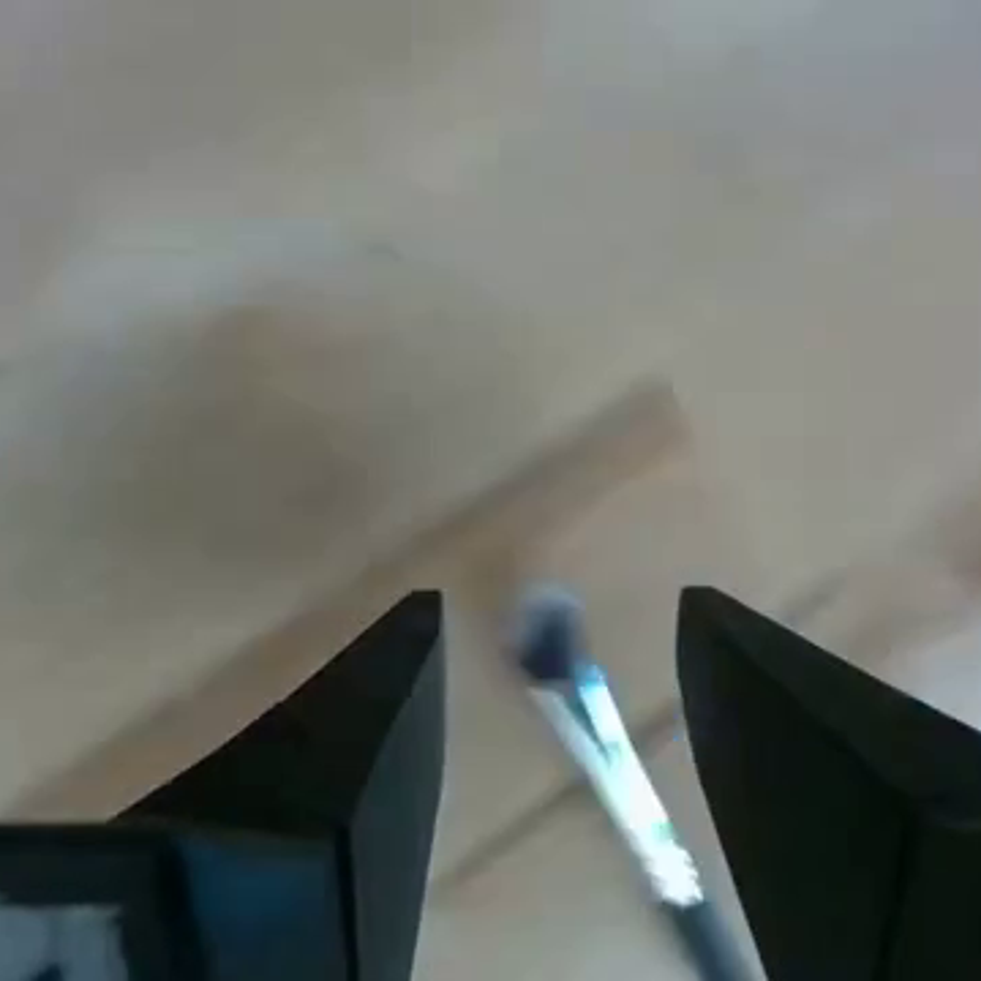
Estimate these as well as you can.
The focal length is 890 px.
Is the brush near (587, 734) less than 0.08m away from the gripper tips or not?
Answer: yep
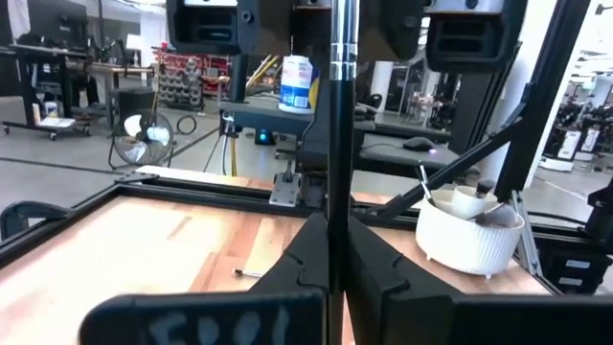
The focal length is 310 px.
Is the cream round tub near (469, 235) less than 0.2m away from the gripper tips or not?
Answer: nope
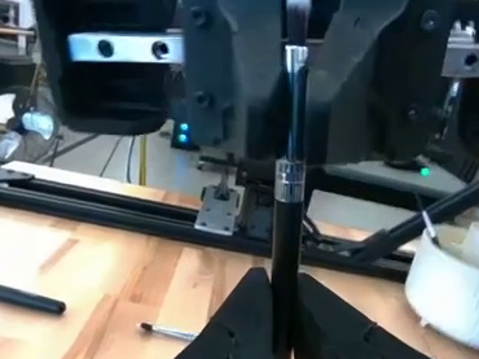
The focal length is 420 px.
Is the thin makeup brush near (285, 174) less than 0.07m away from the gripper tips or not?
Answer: yep
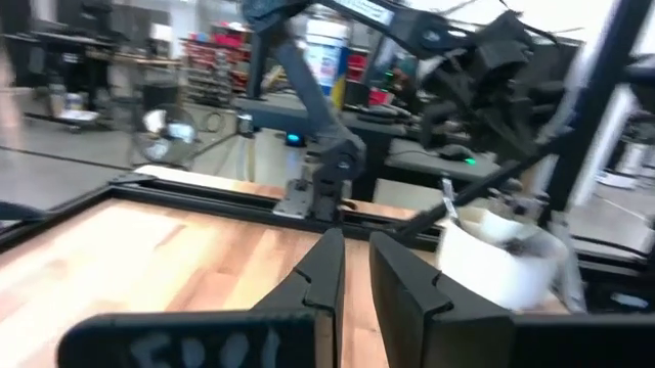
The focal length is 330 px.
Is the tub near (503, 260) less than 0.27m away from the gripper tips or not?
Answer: nope
